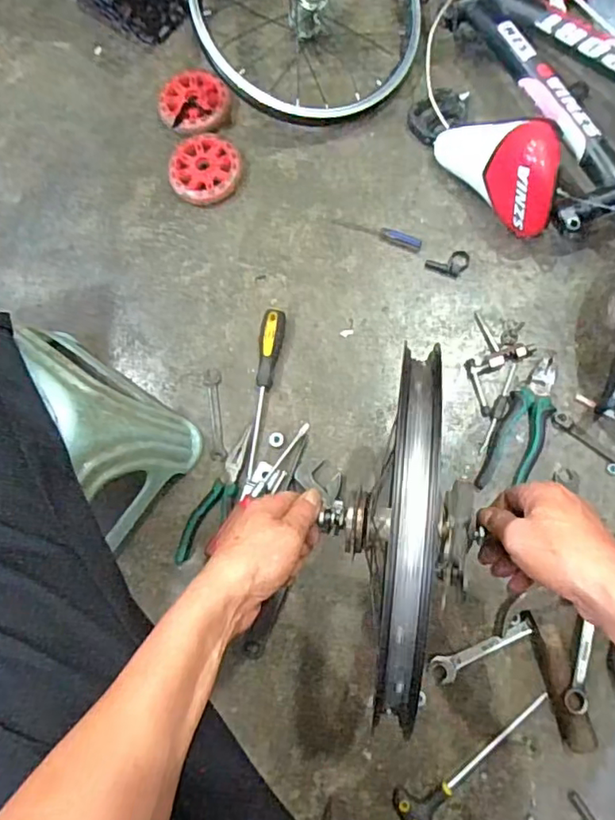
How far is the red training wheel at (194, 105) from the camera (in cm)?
81.6
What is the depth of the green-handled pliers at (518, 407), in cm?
69.9
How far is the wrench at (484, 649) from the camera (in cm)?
65.3
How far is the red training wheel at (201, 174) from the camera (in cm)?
79.3
